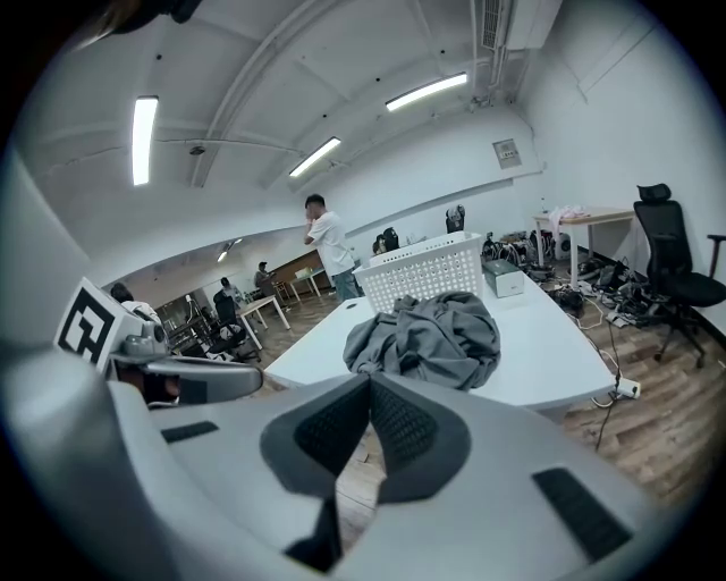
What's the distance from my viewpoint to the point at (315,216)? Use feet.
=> 5.5
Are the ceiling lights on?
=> Yes, they are on.
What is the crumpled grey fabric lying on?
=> The white table.
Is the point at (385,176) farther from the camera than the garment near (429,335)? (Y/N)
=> Y
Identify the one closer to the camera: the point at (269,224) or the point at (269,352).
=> point at (269,352)
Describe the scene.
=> A gripper reaches toward a white table with a crumpled grey cloth and a white plastic basket on it. Behind it is a room with white walls and a wood-look floor, where a person in a white shirt stands and others are farther back. On the right are a black office chair and a clutter of cables and equipment.
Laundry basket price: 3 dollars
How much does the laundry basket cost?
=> The laundry basket costs 3 dollars.
